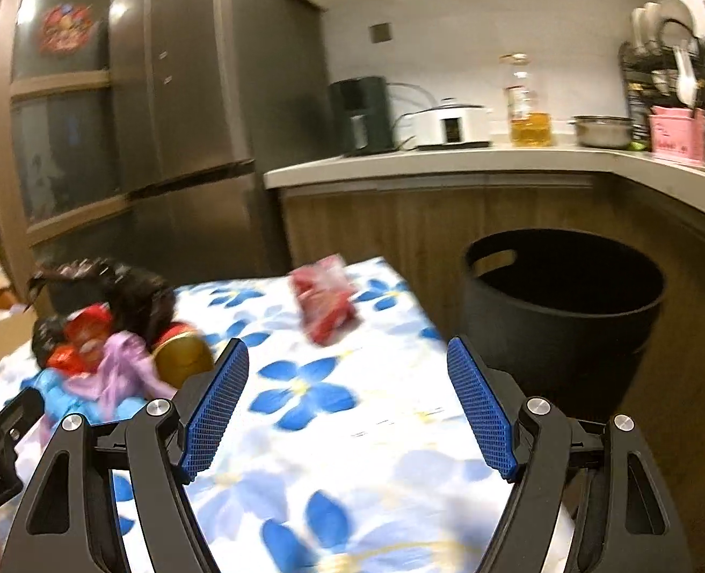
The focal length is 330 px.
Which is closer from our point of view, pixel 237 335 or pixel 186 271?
pixel 237 335

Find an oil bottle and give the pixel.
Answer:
[527, 103]

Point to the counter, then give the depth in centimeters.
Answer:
(460, 162), 71.9 centimeters

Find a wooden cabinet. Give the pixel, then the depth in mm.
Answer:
(379, 226), 888 mm

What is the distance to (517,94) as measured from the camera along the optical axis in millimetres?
842

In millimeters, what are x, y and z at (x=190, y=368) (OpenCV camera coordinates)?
(-134, 71, 245)

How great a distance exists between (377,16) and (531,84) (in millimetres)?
732

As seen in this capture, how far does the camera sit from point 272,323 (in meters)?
0.39

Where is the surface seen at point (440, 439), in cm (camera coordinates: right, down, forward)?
(6.3, 11.1, 21.2)

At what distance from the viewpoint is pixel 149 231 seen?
110.7cm

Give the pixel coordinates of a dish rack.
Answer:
(667, 73)

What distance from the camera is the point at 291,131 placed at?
1039 mm

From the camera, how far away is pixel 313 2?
0.99 metres

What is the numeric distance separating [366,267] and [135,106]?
108.7cm

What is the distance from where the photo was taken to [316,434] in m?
0.23

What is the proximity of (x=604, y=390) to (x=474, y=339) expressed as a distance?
13.4 cm

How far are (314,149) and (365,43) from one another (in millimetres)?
551

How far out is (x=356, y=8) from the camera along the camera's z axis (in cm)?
104.8

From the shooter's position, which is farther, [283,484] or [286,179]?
[286,179]

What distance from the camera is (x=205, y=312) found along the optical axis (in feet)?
1.42

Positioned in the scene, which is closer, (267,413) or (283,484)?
(283,484)

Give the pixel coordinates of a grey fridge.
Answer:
(202, 79)

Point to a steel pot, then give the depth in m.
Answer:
(602,131), 0.754 m
